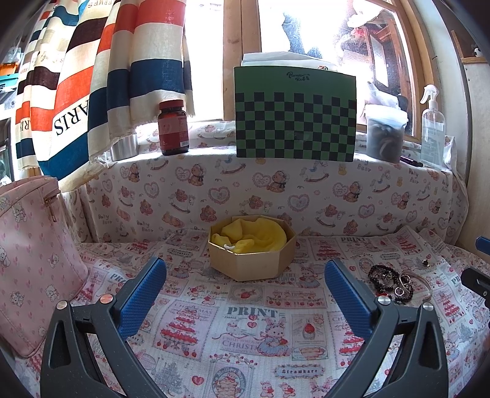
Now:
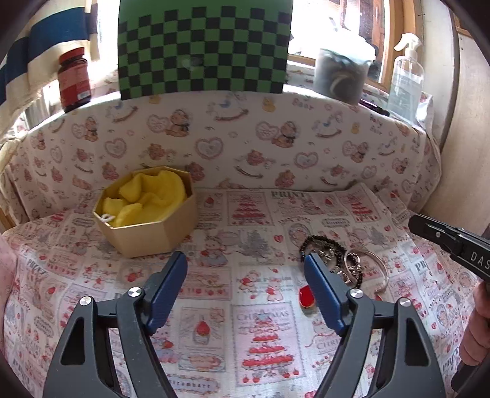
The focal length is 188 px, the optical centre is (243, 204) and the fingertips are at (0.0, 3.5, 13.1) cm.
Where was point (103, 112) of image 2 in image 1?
[212, 162]
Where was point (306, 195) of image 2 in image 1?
[366, 239]
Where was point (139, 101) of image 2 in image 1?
[248, 160]
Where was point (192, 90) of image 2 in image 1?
[294, 158]
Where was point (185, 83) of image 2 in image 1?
[290, 152]
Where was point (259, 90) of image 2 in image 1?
[338, 160]
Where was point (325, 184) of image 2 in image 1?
[379, 229]
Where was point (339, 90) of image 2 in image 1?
[386, 153]
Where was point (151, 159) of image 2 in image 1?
[250, 208]
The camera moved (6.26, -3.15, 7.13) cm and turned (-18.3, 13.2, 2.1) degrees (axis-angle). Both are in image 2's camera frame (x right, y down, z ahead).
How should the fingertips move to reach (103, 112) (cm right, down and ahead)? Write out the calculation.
Match in image 1: (212, 162)
Lens distortion: too large to triangulate
Estimated depth ≈ 16.8 cm
Right of the camera ≈ -18.0 cm
Down from the camera ≈ -11.8 cm
Offset = (right, down, depth) − fingertips = (-18.0, -11.8, 16.8) − (0.0, 3.5, 13.1) = (-18.0, -15.3, 3.7) cm
Is that point where the fingertips would close? no
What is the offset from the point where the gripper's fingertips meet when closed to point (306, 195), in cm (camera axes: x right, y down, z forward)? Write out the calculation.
Match in image 1: (366, 239)
Lens distortion: too large to triangulate
Estimated depth ≈ 27.9 cm
Right of the camera ≈ 9.6 cm
Down from the camera ≈ -1.4 cm
Offset = (right, down, depth) − fingertips = (9.6, -1.4, 27.9) − (0.0, 3.5, 13.1) = (9.6, -4.9, 14.8) cm
Is that point where the fingertips would close? no
